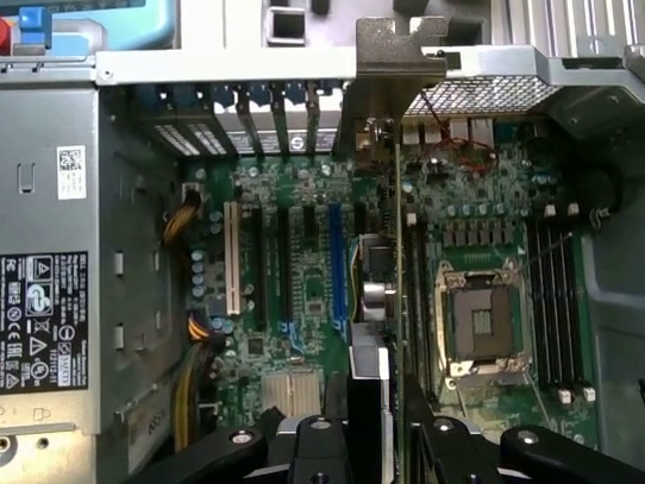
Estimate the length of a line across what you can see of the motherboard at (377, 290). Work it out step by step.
Physical size: about 32.1 cm
Edge pixels: (187, 299), (581, 281)
Apparent size = sqrt((581 - 187)^2 + (299 - 281)^2) = 394 px
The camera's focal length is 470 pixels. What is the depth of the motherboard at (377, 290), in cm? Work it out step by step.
Distance = focal length * physical size / apparent size = 470 * 32.1 / 394 = 38.3 cm
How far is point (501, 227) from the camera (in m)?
0.386
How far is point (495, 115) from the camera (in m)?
0.364
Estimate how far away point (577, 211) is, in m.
0.373
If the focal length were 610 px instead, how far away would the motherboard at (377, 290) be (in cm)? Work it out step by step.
Distance = focal length * physical size / apparent size = 610 * 32.1 / 394 = 49.7 cm
